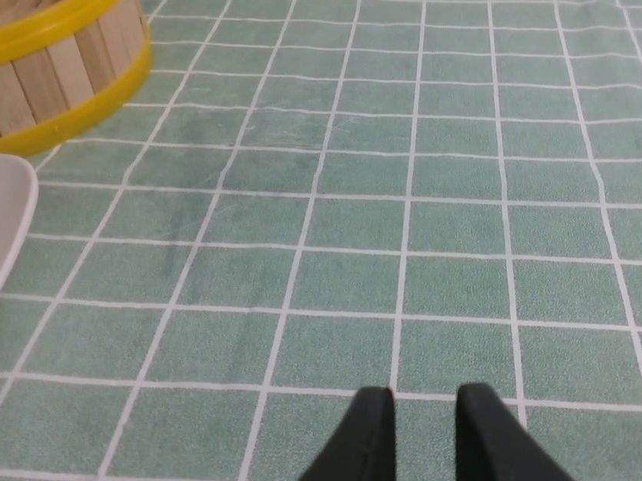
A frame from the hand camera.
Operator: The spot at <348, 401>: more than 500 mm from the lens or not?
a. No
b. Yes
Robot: a
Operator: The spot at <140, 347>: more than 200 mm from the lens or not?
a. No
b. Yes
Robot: b
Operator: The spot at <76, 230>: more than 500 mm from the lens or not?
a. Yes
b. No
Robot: b
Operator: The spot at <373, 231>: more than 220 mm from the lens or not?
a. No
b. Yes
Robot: b
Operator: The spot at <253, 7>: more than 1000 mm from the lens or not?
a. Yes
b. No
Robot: b
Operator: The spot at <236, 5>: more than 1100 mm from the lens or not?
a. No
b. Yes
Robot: a
